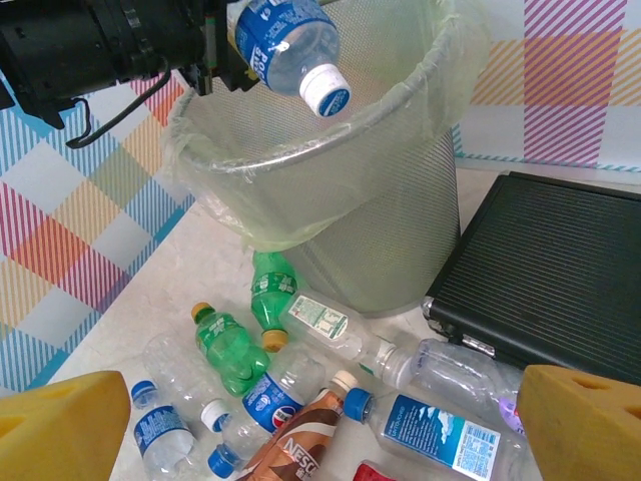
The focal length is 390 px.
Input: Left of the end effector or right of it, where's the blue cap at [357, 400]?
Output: Right.
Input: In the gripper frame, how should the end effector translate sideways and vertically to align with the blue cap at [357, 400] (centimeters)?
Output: 3.8 centimeters right; 24.2 centimeters down.
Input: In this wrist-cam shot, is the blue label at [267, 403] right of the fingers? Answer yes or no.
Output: No.
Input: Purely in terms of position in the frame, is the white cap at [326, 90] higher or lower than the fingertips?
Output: Higher.
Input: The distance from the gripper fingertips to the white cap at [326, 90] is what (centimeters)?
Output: 21.5 centimeters.
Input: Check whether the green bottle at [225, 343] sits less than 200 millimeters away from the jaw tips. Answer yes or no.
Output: No.
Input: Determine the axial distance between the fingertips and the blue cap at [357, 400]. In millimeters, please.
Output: 213 millimeters.
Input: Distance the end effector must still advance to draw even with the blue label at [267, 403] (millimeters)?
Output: 226 millimeters.
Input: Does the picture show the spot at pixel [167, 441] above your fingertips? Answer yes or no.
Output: No.
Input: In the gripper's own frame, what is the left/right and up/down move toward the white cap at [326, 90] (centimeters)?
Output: 0.4 centimeters right; 4.7 centimeters up.
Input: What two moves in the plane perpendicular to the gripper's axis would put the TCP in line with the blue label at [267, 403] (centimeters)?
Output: 5.3 centimeters left; 26.1 centimeters down.
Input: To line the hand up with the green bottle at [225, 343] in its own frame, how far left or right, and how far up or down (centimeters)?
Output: 11.3 centimeters left; 25.0 centimeters down.
